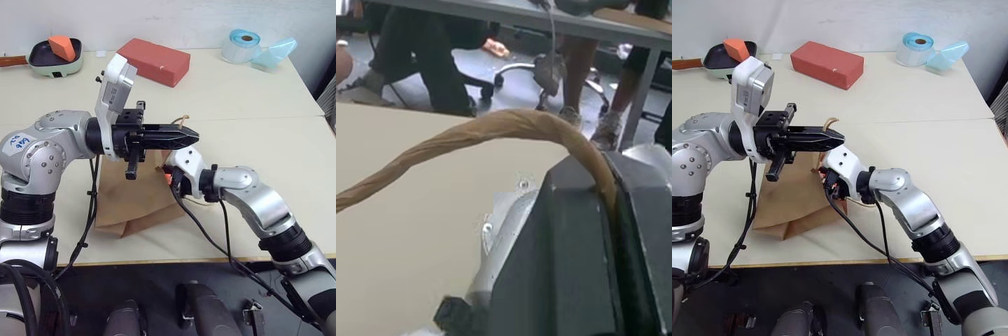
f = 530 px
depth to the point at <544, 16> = 1113 millimeters.
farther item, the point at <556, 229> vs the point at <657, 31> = The point at <657, 31>.
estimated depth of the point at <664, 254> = 67 millimeters.
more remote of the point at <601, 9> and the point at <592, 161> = The point at <601, 9>.
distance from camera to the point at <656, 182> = 80 millimeters.
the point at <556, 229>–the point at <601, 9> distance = 1173 millimeters.
